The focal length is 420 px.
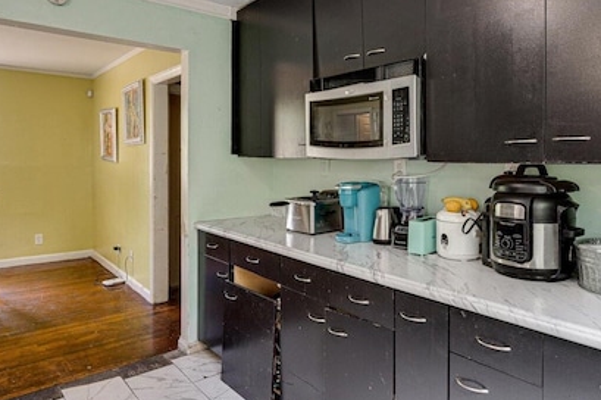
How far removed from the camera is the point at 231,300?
2580 millimetres

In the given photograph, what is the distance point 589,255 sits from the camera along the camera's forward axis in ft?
4.19

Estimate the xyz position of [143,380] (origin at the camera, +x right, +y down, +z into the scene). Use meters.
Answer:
(-0.92, 1.07, 2.73)

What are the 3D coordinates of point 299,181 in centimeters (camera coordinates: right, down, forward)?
(0, -14, 308)

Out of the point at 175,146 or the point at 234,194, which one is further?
the point at 175,146

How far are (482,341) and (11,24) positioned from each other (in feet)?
9.06

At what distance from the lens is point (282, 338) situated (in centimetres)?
222

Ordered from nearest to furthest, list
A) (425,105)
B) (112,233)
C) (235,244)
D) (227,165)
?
1. (425,105)
2. (235,244)
3. (227,165)
4. (112,233)

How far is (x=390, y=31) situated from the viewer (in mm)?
1849

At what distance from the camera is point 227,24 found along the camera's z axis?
3049 millimetres

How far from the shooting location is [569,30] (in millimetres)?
1239

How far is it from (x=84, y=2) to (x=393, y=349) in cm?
252

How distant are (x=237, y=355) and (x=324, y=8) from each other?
1.99m

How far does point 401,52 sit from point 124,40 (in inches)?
71.6

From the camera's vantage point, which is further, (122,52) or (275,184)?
(122,52)

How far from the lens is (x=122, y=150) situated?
4.84 metres

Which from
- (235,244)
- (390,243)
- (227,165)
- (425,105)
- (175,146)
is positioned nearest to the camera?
(425,105)

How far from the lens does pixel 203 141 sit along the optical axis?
302 cm

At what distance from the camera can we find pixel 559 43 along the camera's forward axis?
4.16 ft

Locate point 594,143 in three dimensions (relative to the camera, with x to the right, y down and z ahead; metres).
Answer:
(0.92, -0.18, 1.22)

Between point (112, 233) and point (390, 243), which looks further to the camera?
point (112, 233)

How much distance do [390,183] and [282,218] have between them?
39.1 inches

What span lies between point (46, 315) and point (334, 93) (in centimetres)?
327
